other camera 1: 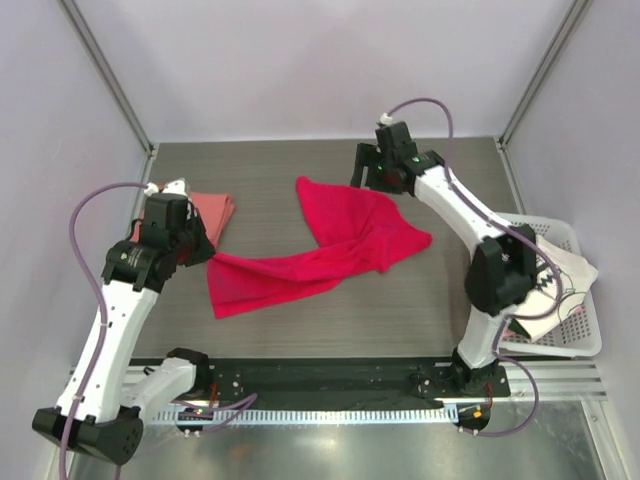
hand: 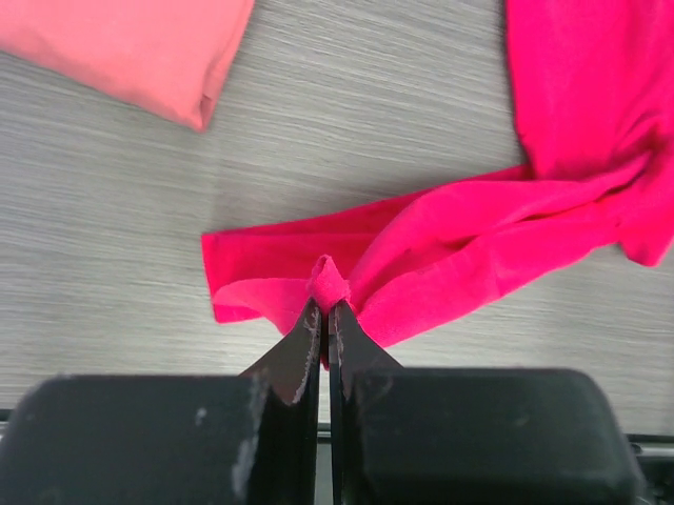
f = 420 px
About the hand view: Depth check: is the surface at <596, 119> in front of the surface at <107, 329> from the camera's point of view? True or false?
False.

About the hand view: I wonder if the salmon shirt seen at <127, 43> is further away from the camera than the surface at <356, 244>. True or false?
False.

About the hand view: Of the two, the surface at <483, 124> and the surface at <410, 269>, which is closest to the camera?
surface at <410, 269>

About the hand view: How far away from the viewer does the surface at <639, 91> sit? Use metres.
0.429

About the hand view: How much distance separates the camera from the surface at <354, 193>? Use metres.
0.377

